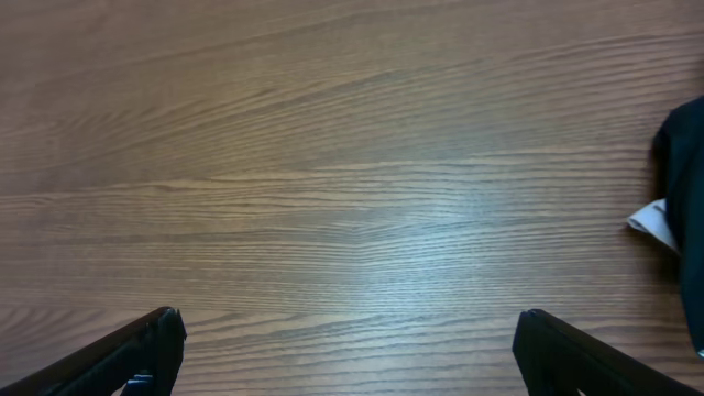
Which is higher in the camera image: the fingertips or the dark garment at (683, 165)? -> The dark garment at (683, 165).
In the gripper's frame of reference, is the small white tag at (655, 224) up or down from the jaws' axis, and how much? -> Down: 66 mm.
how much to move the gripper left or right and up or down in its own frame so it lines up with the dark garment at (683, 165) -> Right: 260 mm; down: 21 mm.
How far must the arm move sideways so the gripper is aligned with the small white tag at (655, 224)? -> Right: 242 mm.
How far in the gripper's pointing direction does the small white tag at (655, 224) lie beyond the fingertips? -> Roughly 176 mm.
